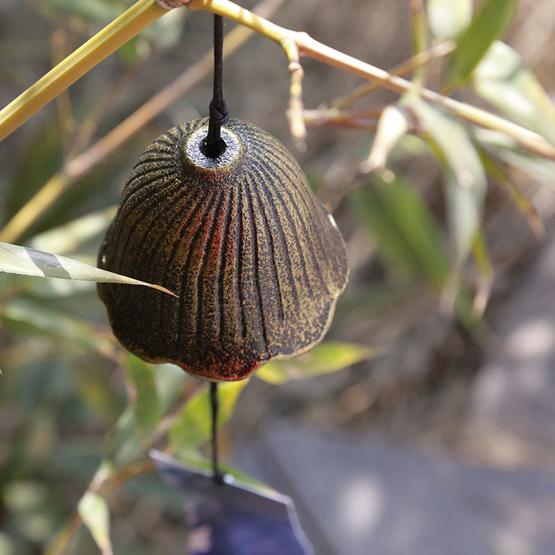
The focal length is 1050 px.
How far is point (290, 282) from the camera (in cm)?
25.6
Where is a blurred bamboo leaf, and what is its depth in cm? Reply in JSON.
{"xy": [456, 176], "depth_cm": 30.3}
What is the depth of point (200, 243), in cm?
24.6
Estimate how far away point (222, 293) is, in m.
0.251
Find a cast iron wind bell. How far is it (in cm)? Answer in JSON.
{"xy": [223, 257], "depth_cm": 24.8}
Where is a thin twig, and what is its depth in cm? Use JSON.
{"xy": [397, 71], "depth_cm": 32.8}
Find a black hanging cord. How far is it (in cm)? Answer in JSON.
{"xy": [217, 98], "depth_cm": 23.5}
